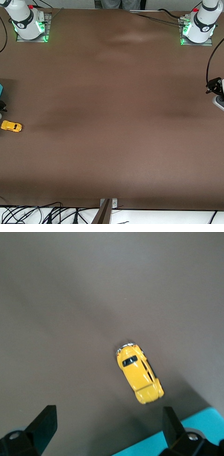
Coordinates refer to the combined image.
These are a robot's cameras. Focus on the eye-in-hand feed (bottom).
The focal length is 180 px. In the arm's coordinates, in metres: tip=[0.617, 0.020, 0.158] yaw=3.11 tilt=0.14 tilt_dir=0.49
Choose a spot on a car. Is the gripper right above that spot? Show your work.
Car: at (139, 379)
Where the gripper would land: (125, 366)
Gap right in the image ≈ 0.023 m
Gap up in the image ≈ -0.020 m
Image right, in the arm's axes = (cos(yaw), sin(yaw)) = (cos(3.11), sin(3.11)) = (-1.000, 0.032)
Image up, in the arm's axes = (-sin(yaw), cos(yaw)) = (-0.032, -1.000)
Move = gap right × image right + gap up × image up = 0.023 × (-1.000, 0.032) + (-0.020) × (-0.032, -1.000) = (-0.022, 0.021) m
Target = tip + move = (0.617, 0.020) + (-0.022, 0.021) = (0.595, 0.041) m
Distance to move = √((-0.022)² + 0.021²) = 0.030 m
Lined up (within 0.02 m)? 0.030 ≥ 0.02, so no
